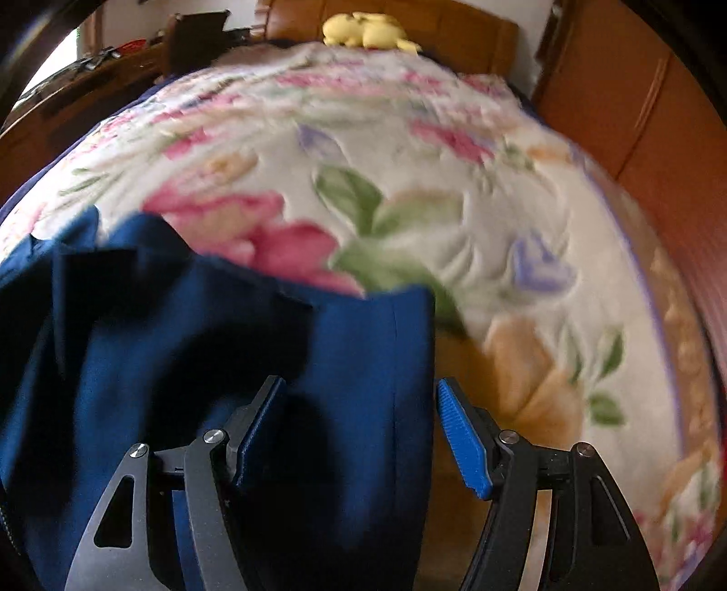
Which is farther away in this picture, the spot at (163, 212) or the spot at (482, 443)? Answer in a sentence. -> The spot at (163, 212) is the more distant one.
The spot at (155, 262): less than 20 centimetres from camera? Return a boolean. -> True
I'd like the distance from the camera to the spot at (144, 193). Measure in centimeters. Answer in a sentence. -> The spot at (144, 193) sits about 24.1 centimetres away.
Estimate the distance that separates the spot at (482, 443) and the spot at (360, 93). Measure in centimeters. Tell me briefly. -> roughly 73.6 centimetres
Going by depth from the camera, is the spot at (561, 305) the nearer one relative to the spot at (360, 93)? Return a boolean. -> True
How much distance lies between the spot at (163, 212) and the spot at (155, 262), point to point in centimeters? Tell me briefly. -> Estimated: 14.7 centimetres.
